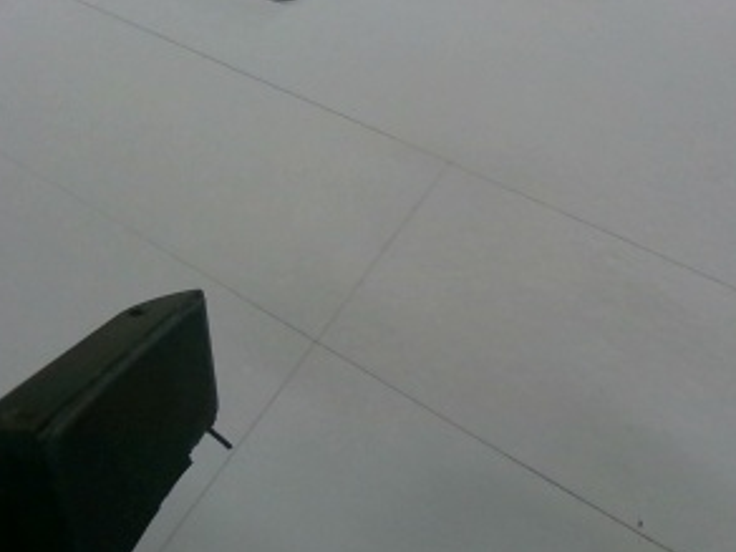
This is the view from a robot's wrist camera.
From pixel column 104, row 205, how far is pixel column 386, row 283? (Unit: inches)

5.0

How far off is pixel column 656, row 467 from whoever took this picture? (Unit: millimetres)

159

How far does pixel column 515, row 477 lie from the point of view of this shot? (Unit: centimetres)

16.5

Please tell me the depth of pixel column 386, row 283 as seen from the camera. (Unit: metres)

0.204

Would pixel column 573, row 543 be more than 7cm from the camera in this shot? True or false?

True

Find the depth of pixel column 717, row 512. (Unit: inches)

5.9

